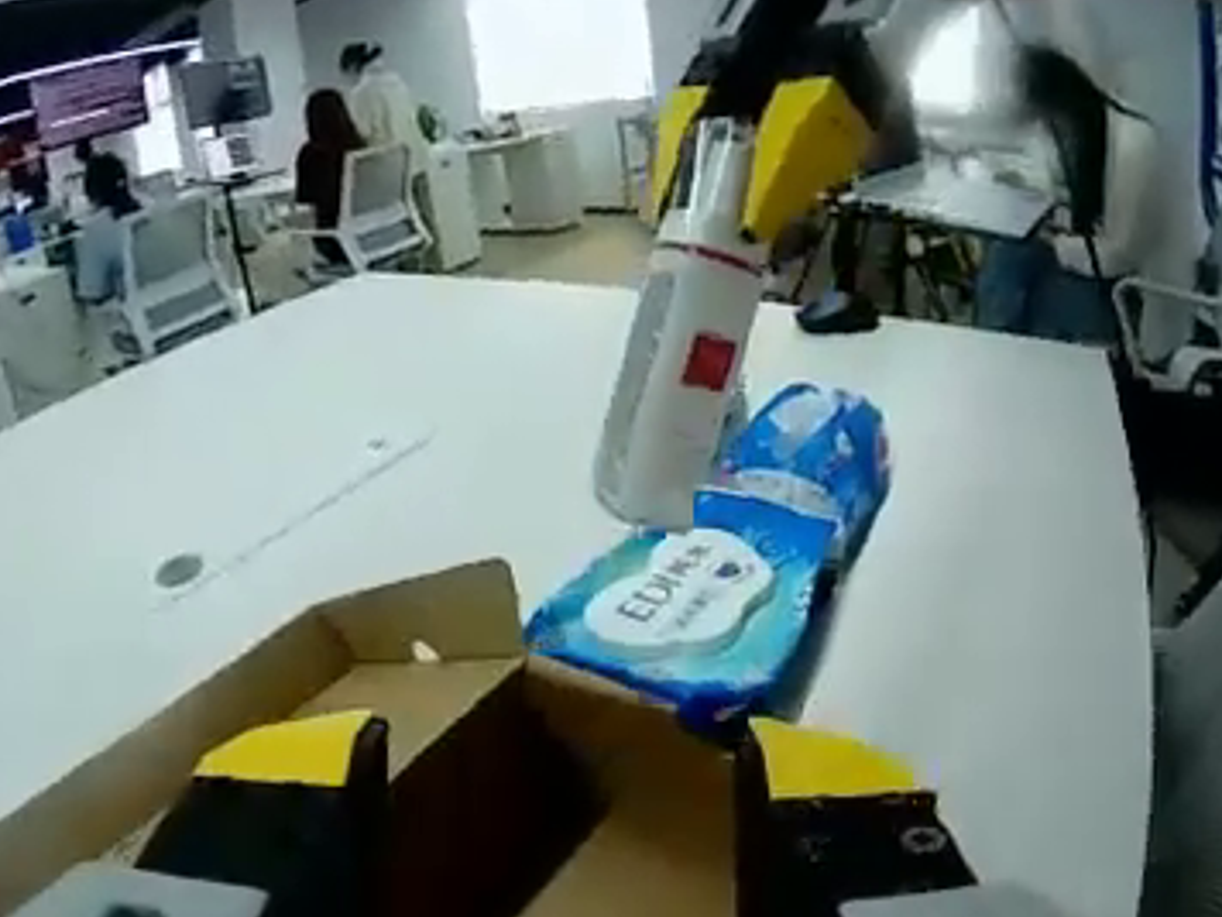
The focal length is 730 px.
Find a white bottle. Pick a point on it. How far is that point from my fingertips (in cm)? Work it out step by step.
Where the fingertips would meet: at (548, 668), depth: about 12.4 cm
White bottle: at (677, 396), depth: about 19.9 cm
Forward = object depth - fingertip depth = 19.9 - 12.4 = 7.5 cm
Right of the fingertips: about 3.4 cm
Down from the fingertips: about -4.8 cm
Straight-line distance = sqrt(forward^2 + right^2 + down^2) = sqrt(7.5^2 + 3.4^2 + (-4.8)^2) = 9.5 cm
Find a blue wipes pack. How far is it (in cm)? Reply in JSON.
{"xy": [691, 613], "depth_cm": 33.4}
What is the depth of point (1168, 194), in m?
1.235
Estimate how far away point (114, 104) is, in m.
2.615
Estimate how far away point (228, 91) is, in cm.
313.7
